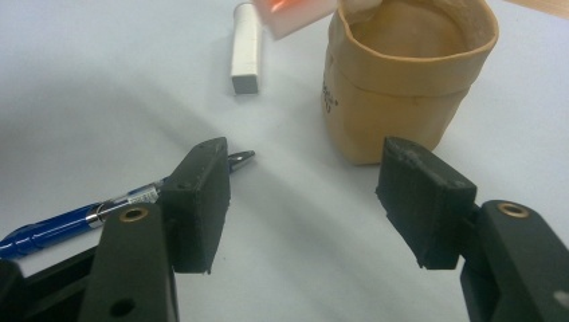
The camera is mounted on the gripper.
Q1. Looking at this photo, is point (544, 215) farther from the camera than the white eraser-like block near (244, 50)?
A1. No

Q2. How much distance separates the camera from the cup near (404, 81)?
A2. Approximately 11.6 centimetres

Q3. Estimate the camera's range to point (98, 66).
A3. Approximately 24.6 centimetres

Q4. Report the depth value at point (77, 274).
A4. Approximately 6.4 centimetres

